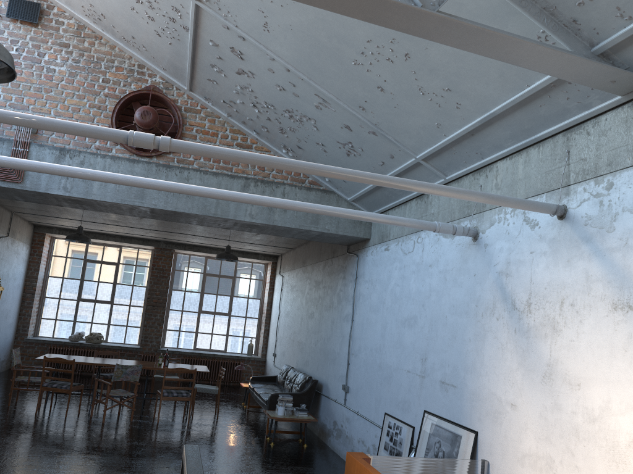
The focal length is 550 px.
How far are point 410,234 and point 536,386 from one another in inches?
122

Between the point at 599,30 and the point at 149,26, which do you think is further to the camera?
the point at 149,26

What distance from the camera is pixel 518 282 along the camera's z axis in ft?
15.5

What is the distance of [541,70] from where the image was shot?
3601mm

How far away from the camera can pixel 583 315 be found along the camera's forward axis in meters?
3.93

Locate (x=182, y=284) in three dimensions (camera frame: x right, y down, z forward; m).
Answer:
(-4.07, 1.44, 16.65)

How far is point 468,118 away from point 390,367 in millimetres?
3577

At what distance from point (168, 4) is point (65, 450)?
5.90 metres

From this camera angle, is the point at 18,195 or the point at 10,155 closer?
the point at 10,155

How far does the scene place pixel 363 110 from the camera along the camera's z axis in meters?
5.88

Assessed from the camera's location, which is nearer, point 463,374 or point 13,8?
point 463,374

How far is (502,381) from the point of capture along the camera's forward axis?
4762 mm

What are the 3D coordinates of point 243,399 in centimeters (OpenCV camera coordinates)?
(-180, 398, 1344)

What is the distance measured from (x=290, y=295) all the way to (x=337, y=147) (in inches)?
296

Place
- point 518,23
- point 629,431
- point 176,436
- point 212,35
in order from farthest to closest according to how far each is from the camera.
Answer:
point 176,436 > point 212,35 > point 518,23 > point 629,431

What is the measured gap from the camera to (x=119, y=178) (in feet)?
15.4

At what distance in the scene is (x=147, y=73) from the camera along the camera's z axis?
816cm

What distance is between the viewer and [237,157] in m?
3.67

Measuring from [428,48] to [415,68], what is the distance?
32 cm

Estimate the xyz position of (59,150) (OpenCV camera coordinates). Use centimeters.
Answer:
(-357, -120, 762)

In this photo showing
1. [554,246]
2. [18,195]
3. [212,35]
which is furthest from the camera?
[18,195]

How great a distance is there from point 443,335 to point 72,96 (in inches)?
239

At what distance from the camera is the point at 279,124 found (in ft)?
24.5
